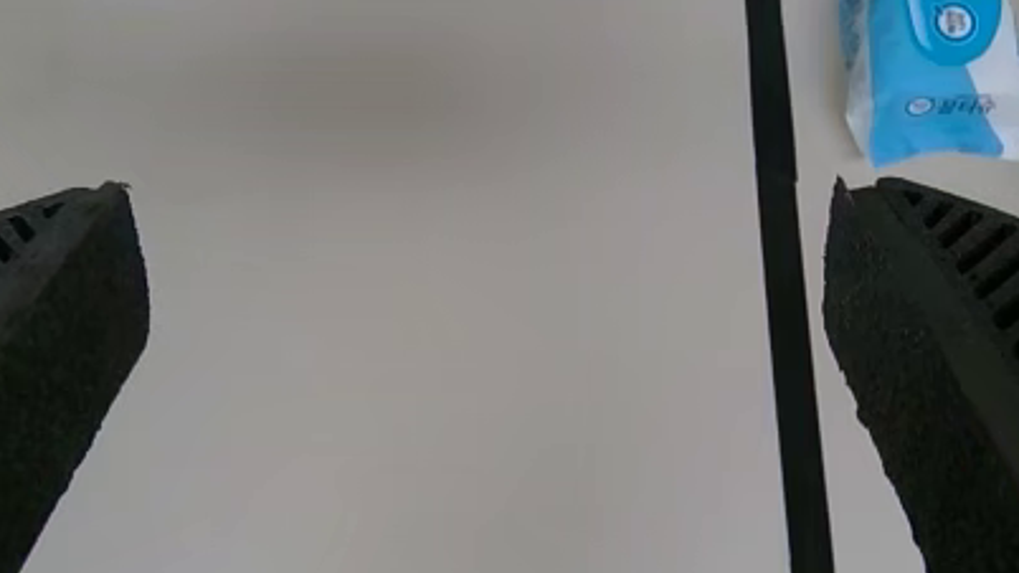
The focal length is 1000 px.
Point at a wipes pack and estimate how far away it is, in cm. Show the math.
Position in the image: (941, 64)
Opposite edges: (844, 35), (1012, 12)
Size in pixels = sqrt((1012 - 844)^2 + (35 - 12)^2) = 170 px
Physical size ≈ 7.5 cm
Distance = focal length * physical size / size in pixels = 1000 * 7.5 / 170 = 44.1 cm
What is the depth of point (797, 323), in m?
0.445
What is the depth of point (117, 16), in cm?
50.6
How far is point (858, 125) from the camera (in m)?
0.463
